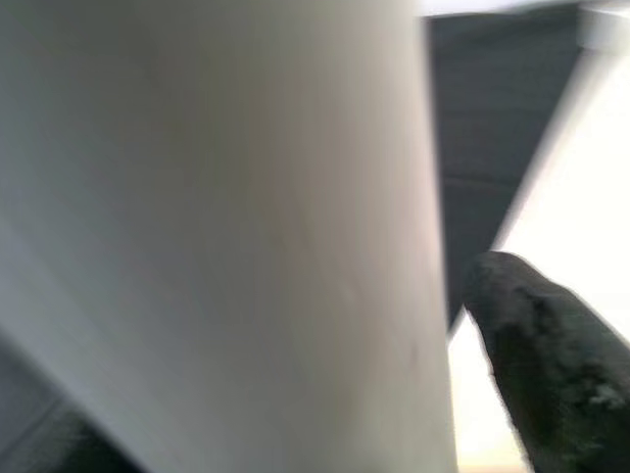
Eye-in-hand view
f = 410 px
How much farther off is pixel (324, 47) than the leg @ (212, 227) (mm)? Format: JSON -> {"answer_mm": 41}
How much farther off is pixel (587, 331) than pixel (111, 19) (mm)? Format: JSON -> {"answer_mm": 29}
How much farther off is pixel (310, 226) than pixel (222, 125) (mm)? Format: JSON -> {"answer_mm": 31}
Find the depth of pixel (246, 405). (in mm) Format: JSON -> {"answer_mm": 60}
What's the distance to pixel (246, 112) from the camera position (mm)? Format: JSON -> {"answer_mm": 51}
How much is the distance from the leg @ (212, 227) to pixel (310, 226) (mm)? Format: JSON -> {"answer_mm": 35}
